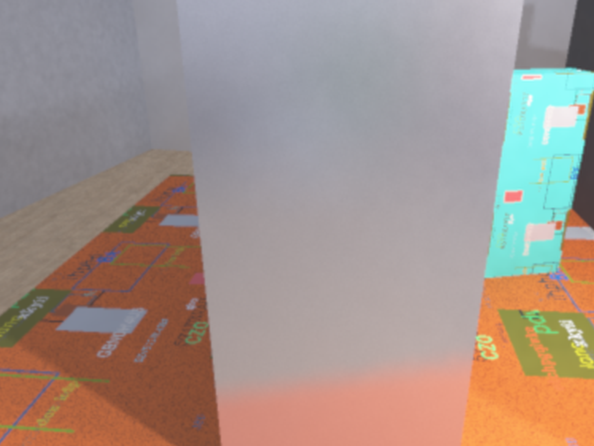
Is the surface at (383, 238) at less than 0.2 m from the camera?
No.
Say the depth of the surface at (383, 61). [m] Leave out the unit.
0.324
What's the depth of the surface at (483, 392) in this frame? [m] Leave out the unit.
0.539
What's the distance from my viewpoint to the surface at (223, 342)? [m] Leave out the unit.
0.397
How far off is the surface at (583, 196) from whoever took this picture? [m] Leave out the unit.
0.985
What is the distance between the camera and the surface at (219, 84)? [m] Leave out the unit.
0.328
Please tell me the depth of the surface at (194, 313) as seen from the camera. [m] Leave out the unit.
0.701
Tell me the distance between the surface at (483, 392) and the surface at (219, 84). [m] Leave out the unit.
0.415
